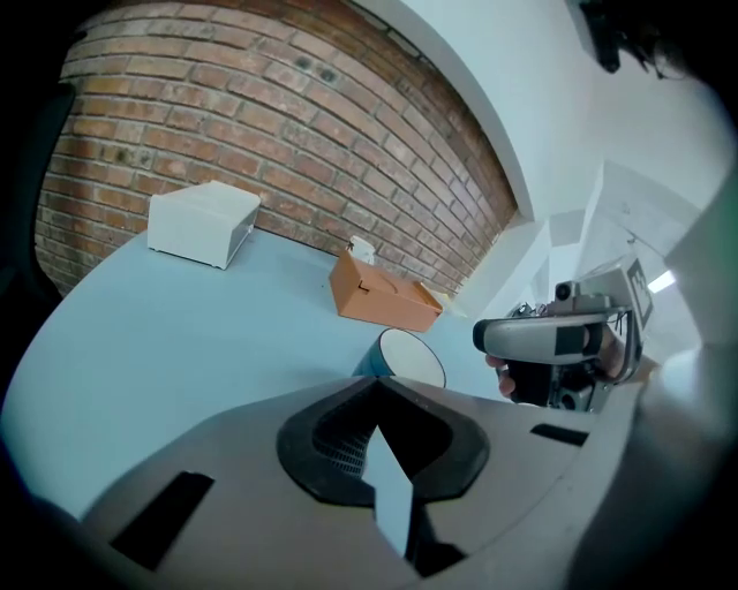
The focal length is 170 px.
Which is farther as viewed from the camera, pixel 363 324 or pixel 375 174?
pixel 375 174

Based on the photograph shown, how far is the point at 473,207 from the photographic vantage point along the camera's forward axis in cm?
66.4

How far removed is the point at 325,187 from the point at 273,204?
0.481 ft

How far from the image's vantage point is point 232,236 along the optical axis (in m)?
0.212

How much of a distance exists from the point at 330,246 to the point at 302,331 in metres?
0.366

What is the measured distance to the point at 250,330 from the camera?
0.603 ft

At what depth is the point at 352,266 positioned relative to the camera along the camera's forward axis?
31.5cm

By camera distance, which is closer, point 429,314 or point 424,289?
point 429,314

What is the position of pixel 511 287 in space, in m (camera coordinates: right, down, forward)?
(0.818, -0.040, 0.867)

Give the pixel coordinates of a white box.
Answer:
(203,222)

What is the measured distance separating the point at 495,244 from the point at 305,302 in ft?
3.488

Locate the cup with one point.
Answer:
(397, 357)

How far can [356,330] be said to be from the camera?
0.298 metres

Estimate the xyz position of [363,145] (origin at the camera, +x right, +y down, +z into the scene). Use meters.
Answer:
(-0.023, -0.406, 0.389)

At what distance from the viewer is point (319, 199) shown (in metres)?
0.438

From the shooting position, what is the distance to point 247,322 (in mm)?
189

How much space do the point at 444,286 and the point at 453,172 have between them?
0.564 m

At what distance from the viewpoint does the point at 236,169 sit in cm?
30.4
